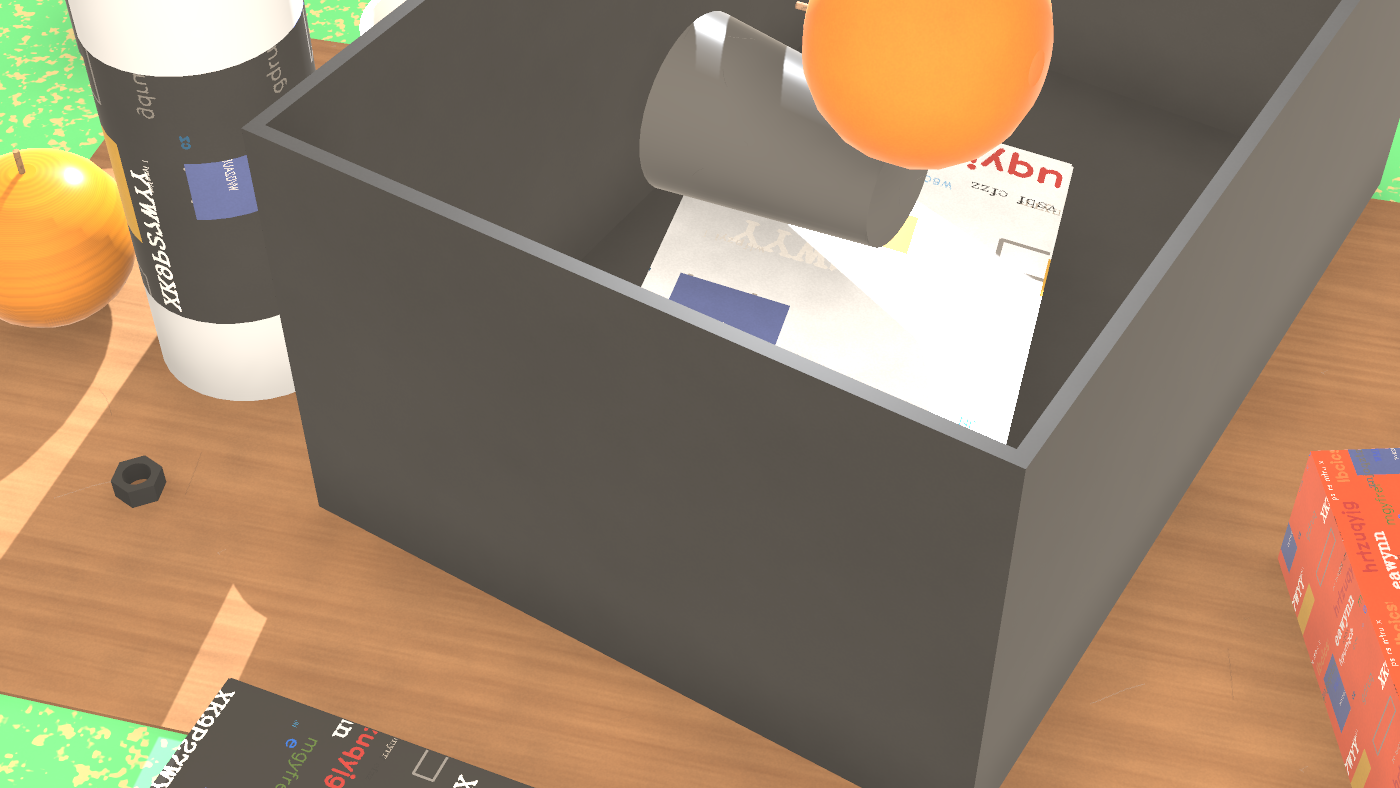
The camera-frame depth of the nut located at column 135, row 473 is 73.3 centimetres.
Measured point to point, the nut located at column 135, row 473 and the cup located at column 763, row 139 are 25.7 centimetres apart.
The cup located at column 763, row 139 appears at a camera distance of 69.9 centimetres.
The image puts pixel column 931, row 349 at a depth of 71.6 centimetres.
